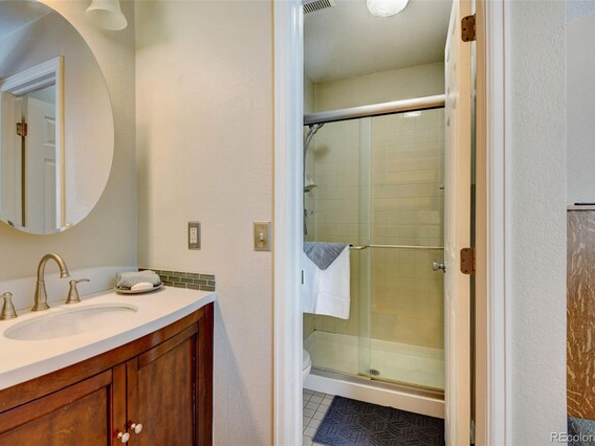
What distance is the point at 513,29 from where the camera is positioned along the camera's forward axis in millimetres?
886

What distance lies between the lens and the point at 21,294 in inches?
40.1

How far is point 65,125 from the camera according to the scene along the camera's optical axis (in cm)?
116

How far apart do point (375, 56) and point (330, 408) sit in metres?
2.58

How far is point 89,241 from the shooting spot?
126 cm

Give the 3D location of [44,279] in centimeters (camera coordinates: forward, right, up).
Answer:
(107, -96, -21)

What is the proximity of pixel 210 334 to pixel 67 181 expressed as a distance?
34.3 inches

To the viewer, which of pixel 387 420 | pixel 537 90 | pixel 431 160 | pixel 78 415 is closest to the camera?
pixel 78 415

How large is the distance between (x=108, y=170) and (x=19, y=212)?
1.24 feet

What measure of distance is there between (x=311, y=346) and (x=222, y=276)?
4.82 feet

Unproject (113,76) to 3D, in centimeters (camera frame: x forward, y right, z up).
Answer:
(135, -87, 69)

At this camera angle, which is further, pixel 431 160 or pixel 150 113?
pixel 431 160

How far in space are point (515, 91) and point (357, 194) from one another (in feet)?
5.53

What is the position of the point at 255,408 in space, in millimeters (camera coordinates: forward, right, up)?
(1241, -182, -790)

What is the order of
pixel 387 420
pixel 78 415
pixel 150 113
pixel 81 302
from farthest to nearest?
pixel 387 420, pixel 150 113, pixel 81 302, pixel 78 415

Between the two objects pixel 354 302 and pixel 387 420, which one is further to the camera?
pixel 354 302

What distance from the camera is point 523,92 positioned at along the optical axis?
88 cm

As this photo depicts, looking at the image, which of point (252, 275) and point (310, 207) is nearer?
point (252, 275)

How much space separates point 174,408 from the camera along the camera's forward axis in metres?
1.05

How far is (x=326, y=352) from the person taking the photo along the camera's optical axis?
237cm

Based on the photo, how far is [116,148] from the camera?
4.52 feet

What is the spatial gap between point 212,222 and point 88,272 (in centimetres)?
58

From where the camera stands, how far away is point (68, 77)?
1.16m
